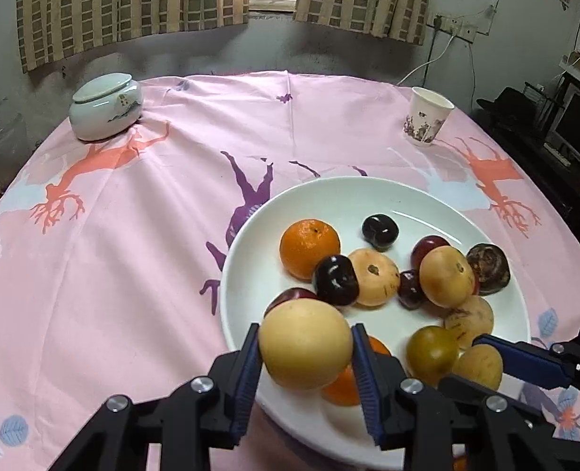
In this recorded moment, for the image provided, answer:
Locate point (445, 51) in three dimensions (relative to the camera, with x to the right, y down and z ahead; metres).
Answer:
(0.627, -0.788, 0.909)

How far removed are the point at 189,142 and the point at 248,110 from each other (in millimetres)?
131

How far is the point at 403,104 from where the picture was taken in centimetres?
52.3

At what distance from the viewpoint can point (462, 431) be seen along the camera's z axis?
0.055m

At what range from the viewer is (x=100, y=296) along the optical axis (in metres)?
0.204

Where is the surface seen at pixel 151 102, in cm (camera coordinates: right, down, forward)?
(-26.5, -25.7, 47.1)

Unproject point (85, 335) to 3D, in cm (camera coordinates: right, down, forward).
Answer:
(-16.5, 7.6, 18.0)

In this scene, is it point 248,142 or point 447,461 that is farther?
point 248,142

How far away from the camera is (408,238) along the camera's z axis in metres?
0.265

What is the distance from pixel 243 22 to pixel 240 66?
18.1cm

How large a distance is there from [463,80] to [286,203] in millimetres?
1265

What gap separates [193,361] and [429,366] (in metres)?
0.157

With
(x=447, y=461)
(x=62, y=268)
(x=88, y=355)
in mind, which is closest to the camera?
(x=447, y=461)

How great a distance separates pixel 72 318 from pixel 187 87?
488 millimetres

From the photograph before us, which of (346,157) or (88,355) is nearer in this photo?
(88,355)

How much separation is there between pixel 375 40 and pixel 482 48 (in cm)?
53.1

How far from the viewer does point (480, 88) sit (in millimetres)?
1016

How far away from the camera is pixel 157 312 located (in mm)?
201

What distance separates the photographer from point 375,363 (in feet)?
0.284

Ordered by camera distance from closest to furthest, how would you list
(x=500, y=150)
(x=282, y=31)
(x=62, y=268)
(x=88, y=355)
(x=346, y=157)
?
(x=88, y=355)
(x=62, y=268)
(x=346, y=157)
(x=500, y=150)
(x=282, y=31)

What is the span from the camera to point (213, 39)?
849 mm

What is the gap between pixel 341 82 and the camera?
0.561 m
